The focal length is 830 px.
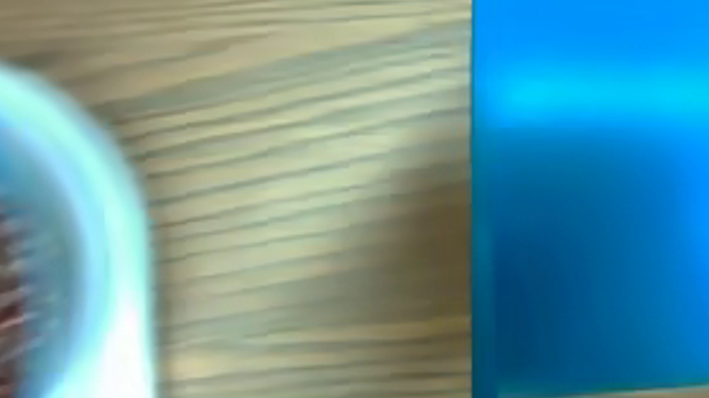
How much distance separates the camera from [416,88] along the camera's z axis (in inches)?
13.10

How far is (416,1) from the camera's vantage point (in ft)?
1.10

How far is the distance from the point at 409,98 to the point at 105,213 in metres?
0.12

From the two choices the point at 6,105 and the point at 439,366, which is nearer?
the point at 6,105

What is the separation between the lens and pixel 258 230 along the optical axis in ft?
1.09

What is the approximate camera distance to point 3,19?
1.115ft

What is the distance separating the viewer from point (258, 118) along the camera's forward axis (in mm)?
334

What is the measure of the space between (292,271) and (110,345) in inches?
2.67

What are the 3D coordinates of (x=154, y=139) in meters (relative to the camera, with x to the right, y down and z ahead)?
(-0.074, -0.023, 0.335)

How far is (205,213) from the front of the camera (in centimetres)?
33.3

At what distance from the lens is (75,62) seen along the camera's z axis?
33.8 centimetres

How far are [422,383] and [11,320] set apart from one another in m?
0.14

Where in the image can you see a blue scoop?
[654,126]

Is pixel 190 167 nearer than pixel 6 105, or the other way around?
pixel 6 105

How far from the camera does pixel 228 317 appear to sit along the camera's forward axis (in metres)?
0.33

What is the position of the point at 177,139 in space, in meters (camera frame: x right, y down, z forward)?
(-0.066, -0.023, 0.335)

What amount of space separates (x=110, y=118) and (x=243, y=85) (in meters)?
0.05
